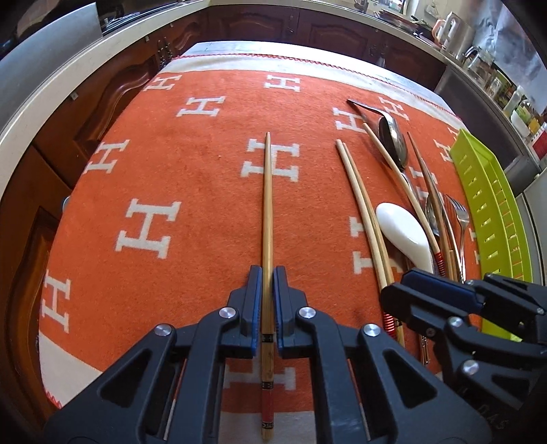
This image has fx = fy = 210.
> Between the spot at (283,73) and the orange blanket at pixel (191,163), what's the distance? Tell me briefly.
About 0.209 metres apart.
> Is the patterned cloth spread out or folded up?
Spread out flat
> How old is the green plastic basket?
The photo can't show how old the basket is.
> Of the orange blanket at pixel (191,163) and the spot at (422,244), which lies nearer to the camera? Tell me briefly.
Should be the spot at (422,244).
> What's the depth to the single chopstick at pixel (268,204)? Tell me briefly.
Around 0.151 metres.
> Which one's further back, the spot at (151,292) or the spot at (283,73)? Tell me briefly.
The spot at (283,73), I'd say.
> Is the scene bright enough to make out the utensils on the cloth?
Yes, the light is good enough to see the utensils clearly.
